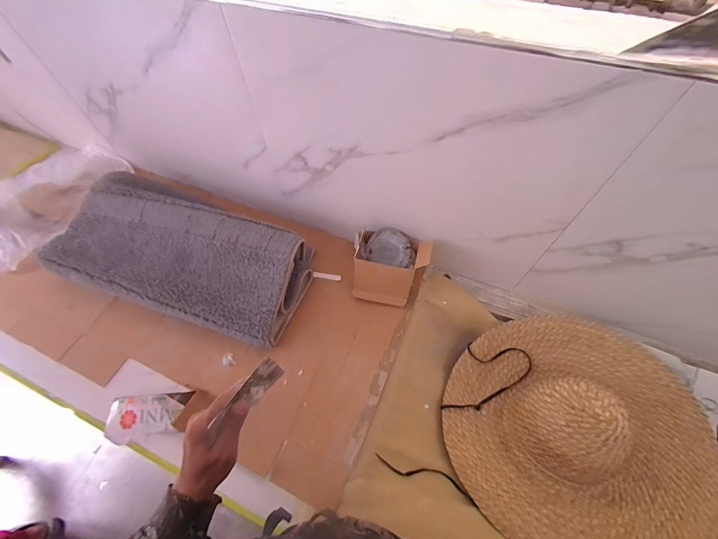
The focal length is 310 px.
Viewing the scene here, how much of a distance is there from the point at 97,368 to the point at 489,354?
931mm

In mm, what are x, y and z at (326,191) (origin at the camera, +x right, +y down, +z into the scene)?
(-78, -186, 733)

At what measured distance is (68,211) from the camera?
3.113 feet

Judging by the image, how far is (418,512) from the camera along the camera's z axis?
1.825 ft

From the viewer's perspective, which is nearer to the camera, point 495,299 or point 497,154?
point 497,154

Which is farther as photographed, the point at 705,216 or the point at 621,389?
the point at 621,389

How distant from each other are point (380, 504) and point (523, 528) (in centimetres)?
24.3

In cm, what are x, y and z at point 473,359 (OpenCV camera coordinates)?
(26.5, 20.8, 71.5)

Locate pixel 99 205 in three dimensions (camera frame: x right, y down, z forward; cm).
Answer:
(-68.3, -16.8, 81.4)

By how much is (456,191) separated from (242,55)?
454 mm

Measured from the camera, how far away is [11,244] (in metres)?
0.80

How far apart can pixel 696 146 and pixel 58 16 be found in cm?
129.4

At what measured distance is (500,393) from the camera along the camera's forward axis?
68.9 centimetres

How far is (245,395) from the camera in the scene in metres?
0.39

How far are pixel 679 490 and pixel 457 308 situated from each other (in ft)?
1.57

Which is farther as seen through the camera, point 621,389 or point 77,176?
point 77,176

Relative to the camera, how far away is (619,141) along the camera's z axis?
1.332 feet

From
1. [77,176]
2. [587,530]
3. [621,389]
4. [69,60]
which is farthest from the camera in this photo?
[77,176]

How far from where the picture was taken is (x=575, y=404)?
498mm

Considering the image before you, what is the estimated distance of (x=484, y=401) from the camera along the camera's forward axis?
2.240 ft

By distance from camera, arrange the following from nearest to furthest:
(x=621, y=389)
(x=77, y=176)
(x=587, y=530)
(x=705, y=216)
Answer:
(x=705, y=216) → (x=587, y=530) → (x=621, y=389) → (x=77, y=176)

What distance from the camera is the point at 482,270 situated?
2.288ft

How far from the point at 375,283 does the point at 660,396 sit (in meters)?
0.60
